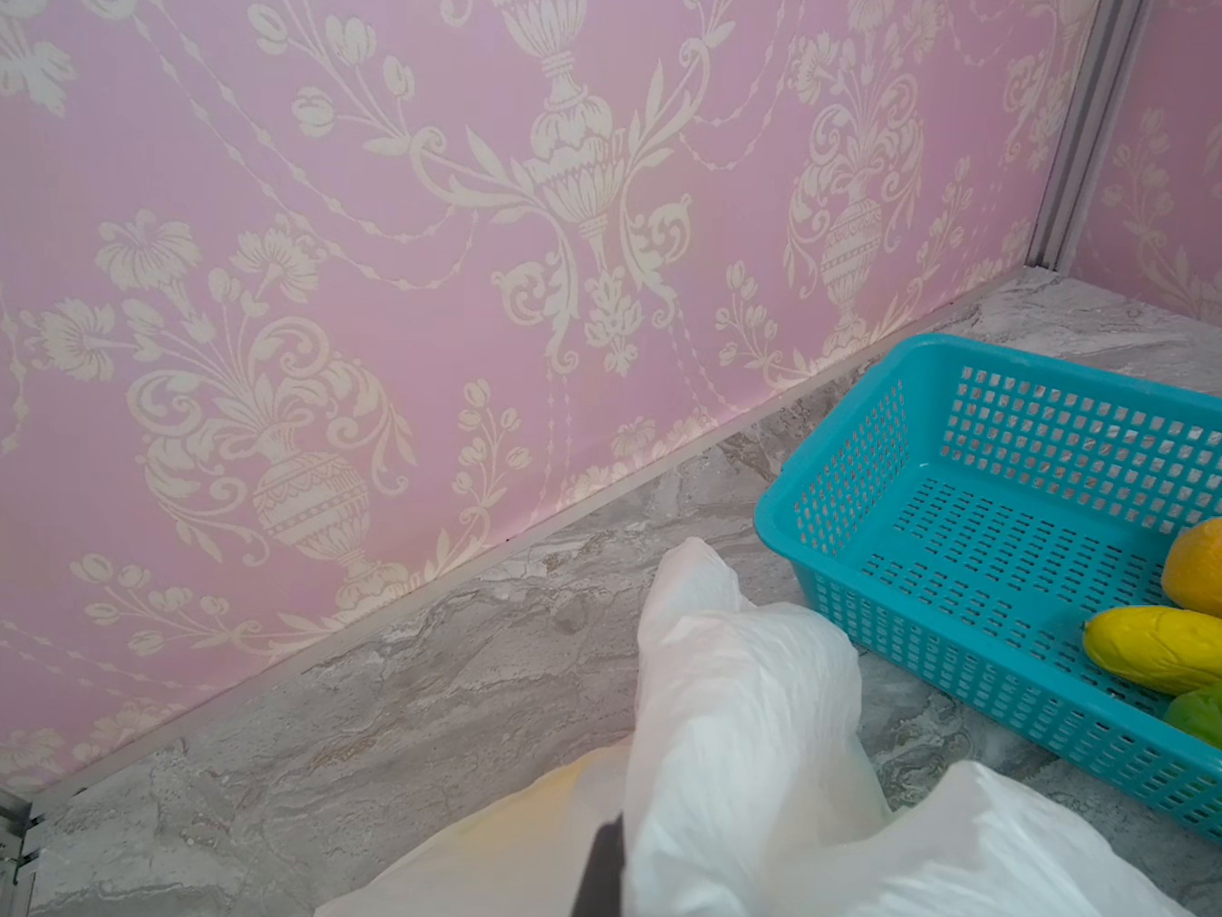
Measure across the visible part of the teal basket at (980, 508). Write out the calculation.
True span: about 26.2 cm
Opposite edges: (1116, 785), (1207, 397)
Span in pixels = sqrt((1207 - 1116)^2 + (785 - 397)^2) = 399 px
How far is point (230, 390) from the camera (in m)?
0.42
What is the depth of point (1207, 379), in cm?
58.6
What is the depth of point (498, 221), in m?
0.45
